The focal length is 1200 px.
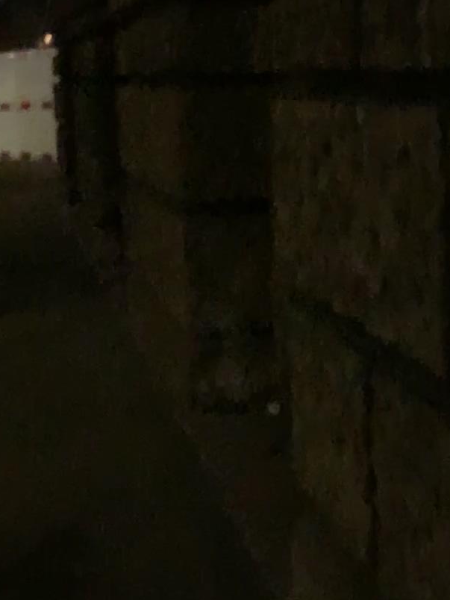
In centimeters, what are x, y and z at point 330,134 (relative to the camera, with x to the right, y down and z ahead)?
(23, -36, 257)

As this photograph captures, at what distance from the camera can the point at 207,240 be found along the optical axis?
189 inches

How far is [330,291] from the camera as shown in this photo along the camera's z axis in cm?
262

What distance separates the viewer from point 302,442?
2.89 metres

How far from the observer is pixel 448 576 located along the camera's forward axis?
204 cm

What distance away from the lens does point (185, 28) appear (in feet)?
14.9

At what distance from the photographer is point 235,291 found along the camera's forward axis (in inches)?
190

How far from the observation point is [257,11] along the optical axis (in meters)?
4.26

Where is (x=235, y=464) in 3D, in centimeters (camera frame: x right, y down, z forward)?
(4, 55, 409)

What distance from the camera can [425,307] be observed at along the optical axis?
2046mm

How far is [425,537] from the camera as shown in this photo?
83.7 inches
